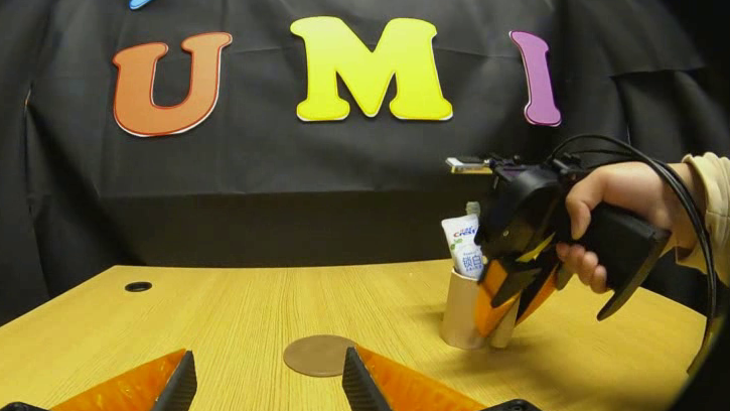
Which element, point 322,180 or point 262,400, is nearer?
point 262,400

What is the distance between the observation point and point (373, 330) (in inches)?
14.76

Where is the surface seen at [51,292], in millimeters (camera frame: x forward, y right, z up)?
(437, -681, -220)

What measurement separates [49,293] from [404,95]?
0.948m

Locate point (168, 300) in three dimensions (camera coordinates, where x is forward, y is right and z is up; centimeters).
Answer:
(41.3, -29.9, -17.1)

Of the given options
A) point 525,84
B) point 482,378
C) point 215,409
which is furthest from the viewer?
point 525,84

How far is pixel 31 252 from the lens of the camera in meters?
0.397

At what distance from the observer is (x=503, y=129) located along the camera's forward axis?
27.93 inches

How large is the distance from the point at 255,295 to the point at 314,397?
280 millimetres

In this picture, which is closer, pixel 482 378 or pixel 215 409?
pixel 215 409

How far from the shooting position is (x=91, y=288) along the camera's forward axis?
15.77 inches

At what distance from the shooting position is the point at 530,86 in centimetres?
69.0

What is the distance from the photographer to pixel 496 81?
27.65 inches

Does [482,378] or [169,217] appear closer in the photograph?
[482,378]

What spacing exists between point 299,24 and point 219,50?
0.192m

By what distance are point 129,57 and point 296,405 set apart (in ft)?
2.665

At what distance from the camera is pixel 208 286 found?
19.59 inches

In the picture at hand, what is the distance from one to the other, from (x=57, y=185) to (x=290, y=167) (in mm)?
530

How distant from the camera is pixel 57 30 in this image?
15.57 inches

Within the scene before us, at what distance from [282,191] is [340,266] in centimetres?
21.5

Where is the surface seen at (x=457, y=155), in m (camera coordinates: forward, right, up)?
(0.689, 0.209, 0.124)

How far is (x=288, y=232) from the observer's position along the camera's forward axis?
24.83 inches

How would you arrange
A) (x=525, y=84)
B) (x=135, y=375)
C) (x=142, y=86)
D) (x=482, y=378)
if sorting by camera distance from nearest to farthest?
1. (x=135, y=375)
2. (x=482, y=378)
3. (x=142, y=86)
4. (x=525, y=84)
